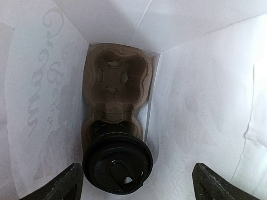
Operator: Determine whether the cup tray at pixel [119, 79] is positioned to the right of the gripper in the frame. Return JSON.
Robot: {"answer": false}
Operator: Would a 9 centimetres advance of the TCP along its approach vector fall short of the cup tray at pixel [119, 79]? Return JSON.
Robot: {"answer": true}
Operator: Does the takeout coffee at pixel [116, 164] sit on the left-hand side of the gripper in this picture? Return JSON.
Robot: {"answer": true}
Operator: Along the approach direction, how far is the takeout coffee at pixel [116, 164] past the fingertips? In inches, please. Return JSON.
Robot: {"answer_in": 1.7}
